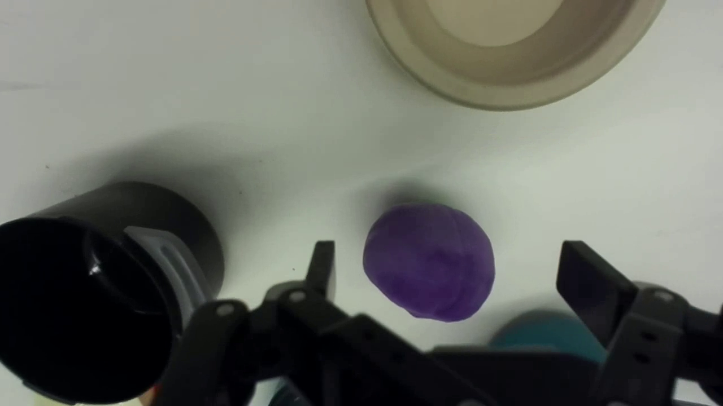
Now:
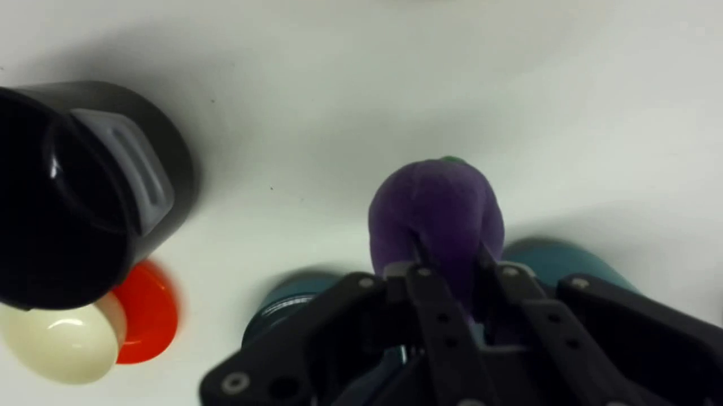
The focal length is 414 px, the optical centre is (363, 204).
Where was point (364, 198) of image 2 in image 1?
hidden
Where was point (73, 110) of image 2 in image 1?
[127, 230]
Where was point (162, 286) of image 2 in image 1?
hidden
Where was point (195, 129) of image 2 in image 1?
[223, 217]
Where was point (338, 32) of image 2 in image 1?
[356, 133]
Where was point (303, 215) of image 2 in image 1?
hidden
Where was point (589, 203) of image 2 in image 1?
hidden
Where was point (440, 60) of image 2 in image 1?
[450, 155]
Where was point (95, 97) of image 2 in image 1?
[138, 206]
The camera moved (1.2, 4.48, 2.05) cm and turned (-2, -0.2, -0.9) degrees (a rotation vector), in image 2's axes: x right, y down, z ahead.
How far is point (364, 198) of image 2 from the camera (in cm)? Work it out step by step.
Match in image 1: hidden, so can't triangulate
Estimated depth ≈ 27.4 cm
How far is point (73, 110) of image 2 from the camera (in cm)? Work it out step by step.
Match in image 1: (127, 230)
Lens distortion: small
Corrected for the turn = (127, 230) rotated by (2, 0.2, 0.9) degrees = (129, 212)
Parallax in y = 212 − 110 = 102 px
Pixels from centre = 212 − 204 = 8 px
Depth = (focal length × move down − pixels from centre × move ahead) ÷ parallax = (414 × 4.48 − 8 × 2.05) ÷ 102 = (1854.72 − 16.4) ÷ 102 = 1838.32 ÷ 102 = 18.0 cm
